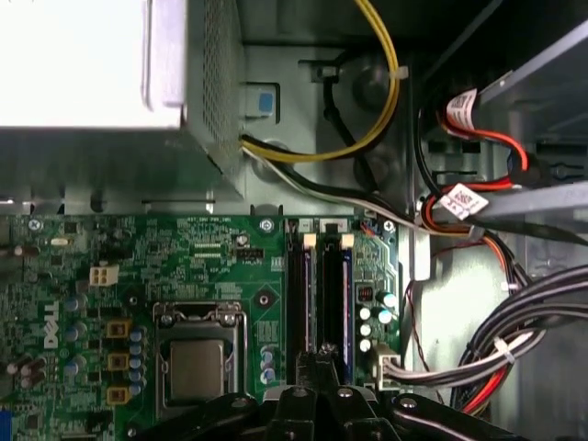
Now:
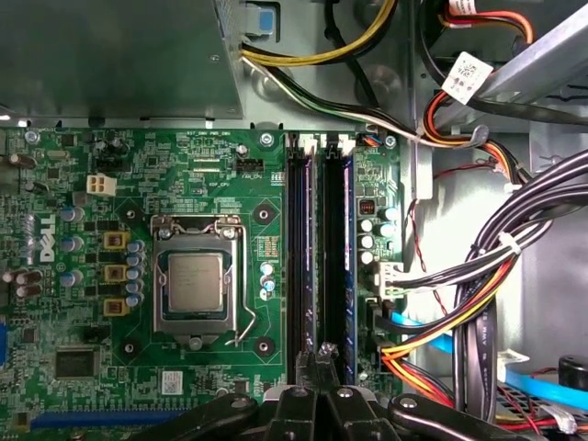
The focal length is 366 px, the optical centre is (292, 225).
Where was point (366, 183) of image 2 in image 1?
[364, 267]
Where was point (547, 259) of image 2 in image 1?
hidden
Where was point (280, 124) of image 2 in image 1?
[280, 206]
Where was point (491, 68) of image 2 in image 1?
[486, 201]
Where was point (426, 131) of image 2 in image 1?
[424, 223]
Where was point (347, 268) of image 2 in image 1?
[346, 360]
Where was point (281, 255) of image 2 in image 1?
[281, 340]
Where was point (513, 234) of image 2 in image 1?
[507, 341]
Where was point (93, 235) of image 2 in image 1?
[96, 321]
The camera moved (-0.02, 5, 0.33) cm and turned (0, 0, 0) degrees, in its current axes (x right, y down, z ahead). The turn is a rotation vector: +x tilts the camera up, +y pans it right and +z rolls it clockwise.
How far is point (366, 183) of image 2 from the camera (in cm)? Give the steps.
In image 1: (364, 267)
Lens distortion: small
Without the rotation = (364, 267) rotated by (0, 0, 0) degrees = (364, 267)
Parallax in y = 267 − 183 = 84 px
Pixels from centre = 267 − 225 = 42 px
Depth = (focal length × move down − pixels from centre × move ahead) ÷ parallax = (366 × 5 − 42 × 0.33) ÷ 84 = (1830 − 13.86) ÷ 84 = 1816.14 ÷ 84 = 21.6 cm
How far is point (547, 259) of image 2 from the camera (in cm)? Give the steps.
In image 1: hidden, so can't triangulate
Estimated depth ≈ 23.7 cm
